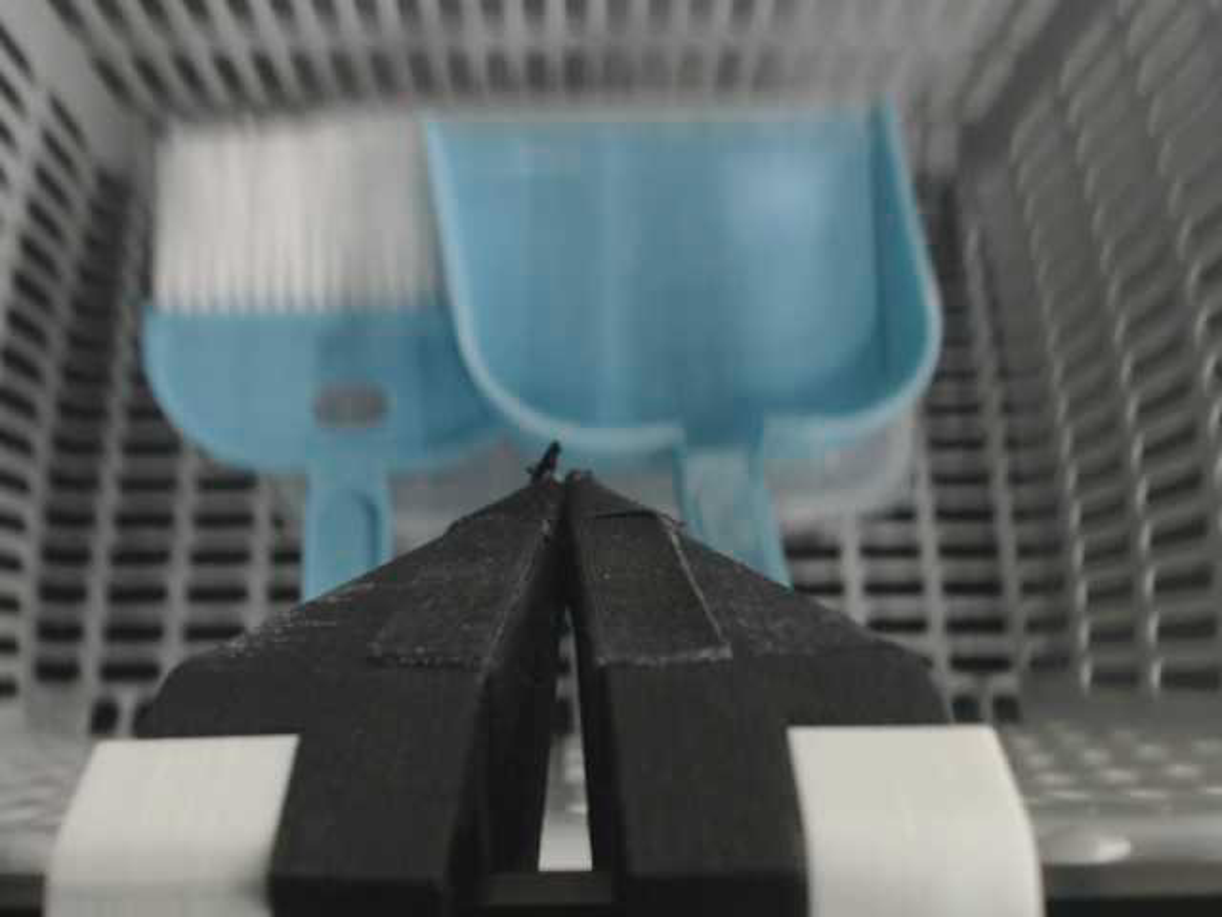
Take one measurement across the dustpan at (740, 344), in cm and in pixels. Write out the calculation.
Actual size: about 14.4 cm
Endpoints: (463, 353), (938, 339)
Apparent size = sqrt((938 - 463)^2 + (353 - 339)^2) = 475 px
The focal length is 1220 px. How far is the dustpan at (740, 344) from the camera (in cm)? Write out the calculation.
Distance from the camera = focal length * actual size / apparent size = 1220 * 14.4 / 475 = 37.0 cm
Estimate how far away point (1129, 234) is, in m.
0.411
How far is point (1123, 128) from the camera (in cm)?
41.4
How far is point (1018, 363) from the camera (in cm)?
47.5
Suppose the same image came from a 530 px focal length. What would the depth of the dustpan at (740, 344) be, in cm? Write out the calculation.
Distance from the camera = focal length * actual size / apparent size = 530 * 14.4 / 475 = 16.1 cm
